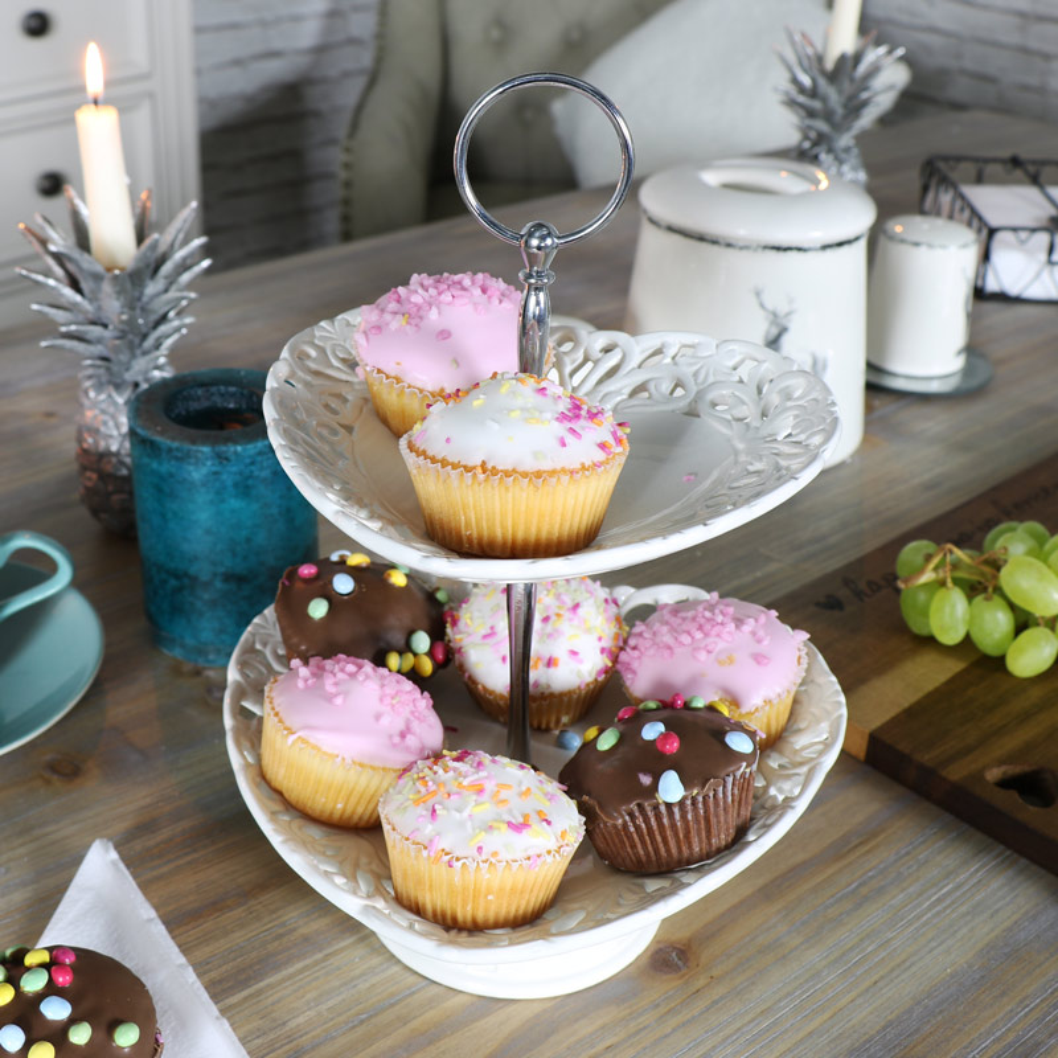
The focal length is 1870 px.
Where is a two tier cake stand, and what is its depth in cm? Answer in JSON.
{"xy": [655, 511], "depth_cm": 64.1}
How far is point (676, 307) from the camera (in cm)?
92.2
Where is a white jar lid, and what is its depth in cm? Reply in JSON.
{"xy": [758, 203], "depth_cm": 89.1}
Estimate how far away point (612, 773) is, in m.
0.647
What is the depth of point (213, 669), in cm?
80.5
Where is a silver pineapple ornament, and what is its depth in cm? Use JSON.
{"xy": [115, 335], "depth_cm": 84.2}
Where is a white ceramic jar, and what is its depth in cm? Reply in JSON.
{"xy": [762, 266], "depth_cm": 89.1}
